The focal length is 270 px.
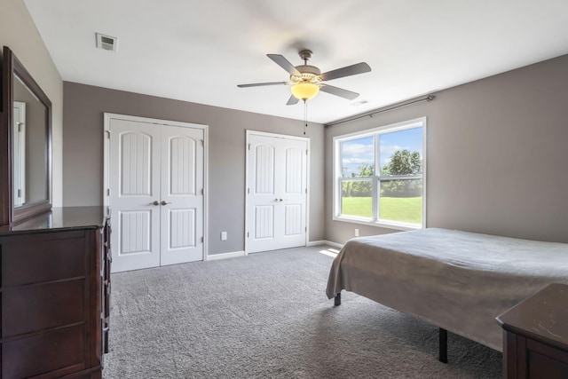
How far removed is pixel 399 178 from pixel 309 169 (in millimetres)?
1727

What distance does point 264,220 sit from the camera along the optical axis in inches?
188

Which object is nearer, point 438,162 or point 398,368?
point 398,368

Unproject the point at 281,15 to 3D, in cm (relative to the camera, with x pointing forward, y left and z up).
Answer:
(202, 2, 129)

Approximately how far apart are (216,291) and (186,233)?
4.46ft

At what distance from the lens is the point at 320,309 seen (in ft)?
8.57

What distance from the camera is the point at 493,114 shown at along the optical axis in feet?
10.0

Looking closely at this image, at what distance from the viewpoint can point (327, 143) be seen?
213 inches

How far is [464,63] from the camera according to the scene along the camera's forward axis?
2.76 metres

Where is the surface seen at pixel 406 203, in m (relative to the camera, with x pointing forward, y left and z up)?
(4.07, -1.82, -0.21)

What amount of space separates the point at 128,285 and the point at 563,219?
4.57 meters

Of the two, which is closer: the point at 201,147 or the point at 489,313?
the point at 489,313

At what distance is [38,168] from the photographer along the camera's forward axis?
218 centimetres

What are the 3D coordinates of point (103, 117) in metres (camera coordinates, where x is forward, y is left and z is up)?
(3.54, 2.34, 0.93)

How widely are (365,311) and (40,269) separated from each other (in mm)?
2442

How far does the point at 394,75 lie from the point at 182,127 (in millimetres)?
2938

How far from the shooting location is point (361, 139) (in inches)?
188

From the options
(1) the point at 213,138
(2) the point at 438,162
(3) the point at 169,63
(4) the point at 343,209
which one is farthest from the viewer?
(4) the point at 343,209

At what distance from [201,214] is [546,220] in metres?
4.14

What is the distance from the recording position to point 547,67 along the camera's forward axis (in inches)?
105

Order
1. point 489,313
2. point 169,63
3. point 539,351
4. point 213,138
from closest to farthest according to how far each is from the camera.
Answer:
point 539,351 → point 489,313 → point 169,63 → point 213,138

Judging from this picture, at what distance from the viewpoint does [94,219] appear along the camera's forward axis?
1665mm

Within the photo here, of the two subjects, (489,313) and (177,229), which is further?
(177,229)
